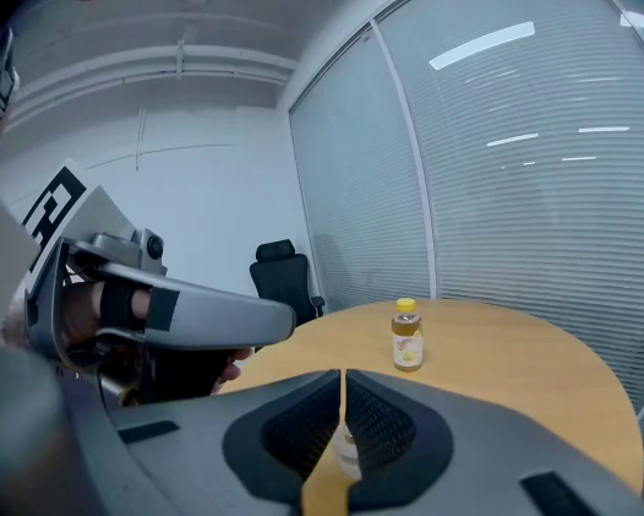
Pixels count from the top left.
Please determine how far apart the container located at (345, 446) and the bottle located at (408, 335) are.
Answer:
25.2 centimeters
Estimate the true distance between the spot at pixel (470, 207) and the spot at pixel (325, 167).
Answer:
98.2 centimeters
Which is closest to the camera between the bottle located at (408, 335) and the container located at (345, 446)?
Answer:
The container
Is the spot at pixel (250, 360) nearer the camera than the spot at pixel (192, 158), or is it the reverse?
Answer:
The spot at pixel (250, 360)
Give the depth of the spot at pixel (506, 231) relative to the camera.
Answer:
48.0 centimeters
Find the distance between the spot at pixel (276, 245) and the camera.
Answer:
162.5 centimeters
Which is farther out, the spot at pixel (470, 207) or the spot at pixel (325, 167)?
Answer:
The spot at pixel (325, 167)
